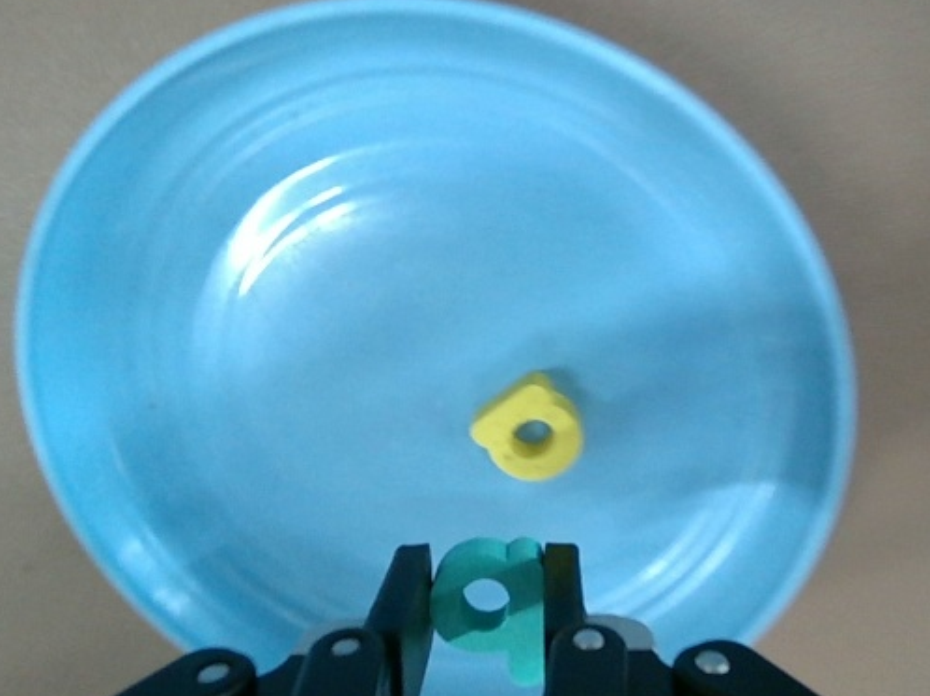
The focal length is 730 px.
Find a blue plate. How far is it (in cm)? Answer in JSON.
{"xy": [154, 323], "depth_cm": 18.2}
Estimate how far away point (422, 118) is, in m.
0.163
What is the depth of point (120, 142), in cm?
15.6
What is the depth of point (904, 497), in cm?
19.4
